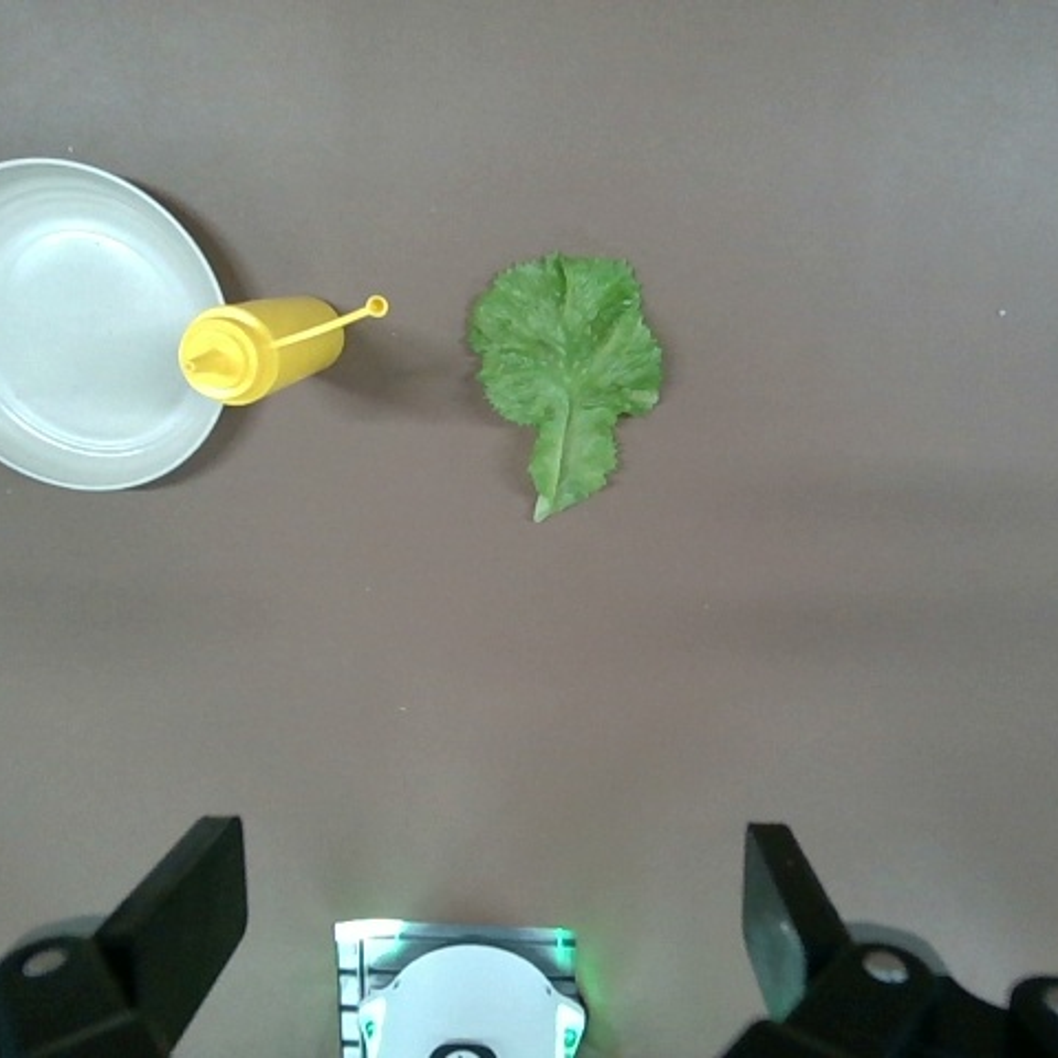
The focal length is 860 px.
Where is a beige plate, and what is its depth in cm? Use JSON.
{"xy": [56, 322], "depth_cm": 53.8}
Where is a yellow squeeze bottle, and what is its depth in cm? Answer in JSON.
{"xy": [256, 349], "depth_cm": 40.0}
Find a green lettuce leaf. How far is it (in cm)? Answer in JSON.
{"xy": [565, 364], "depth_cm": 53.3}
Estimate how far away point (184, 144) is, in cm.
50.9
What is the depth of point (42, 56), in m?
0.49
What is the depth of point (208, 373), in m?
0.39
